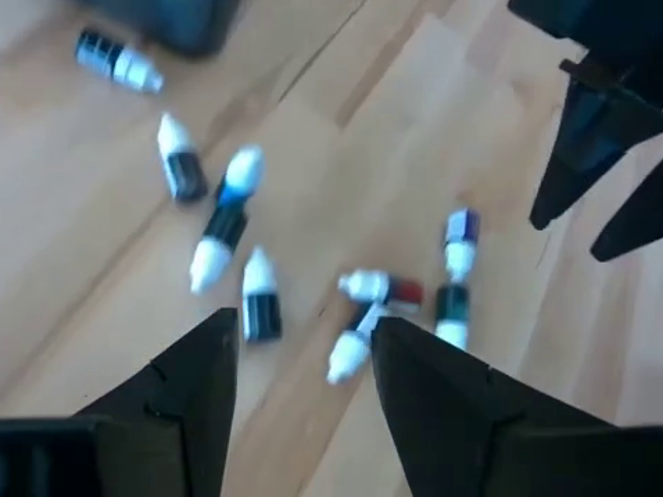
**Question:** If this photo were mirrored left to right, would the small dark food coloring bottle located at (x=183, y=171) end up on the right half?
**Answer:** yes

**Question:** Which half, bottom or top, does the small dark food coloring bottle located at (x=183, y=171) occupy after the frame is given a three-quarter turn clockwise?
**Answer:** bottom

